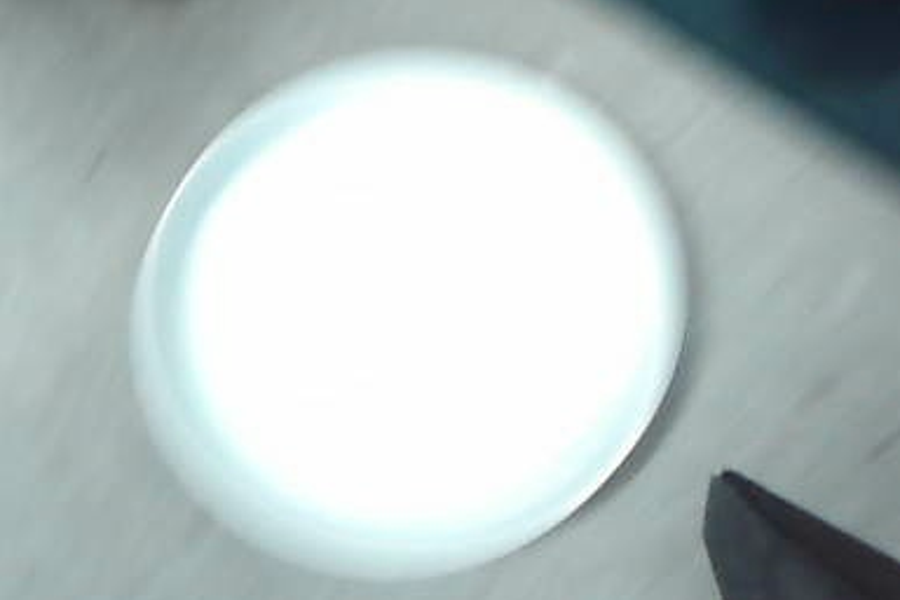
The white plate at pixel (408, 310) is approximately 19 cm in width.
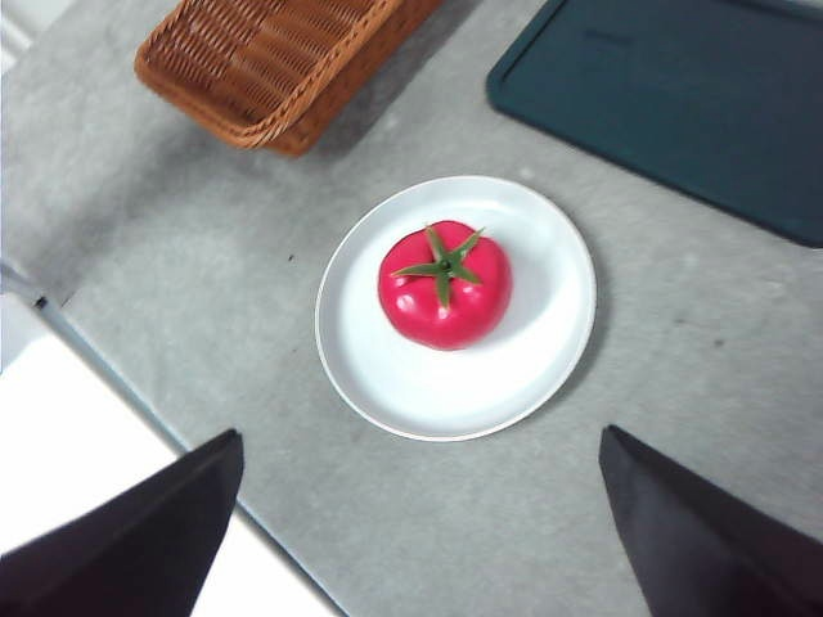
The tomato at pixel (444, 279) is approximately 8 cm in width.
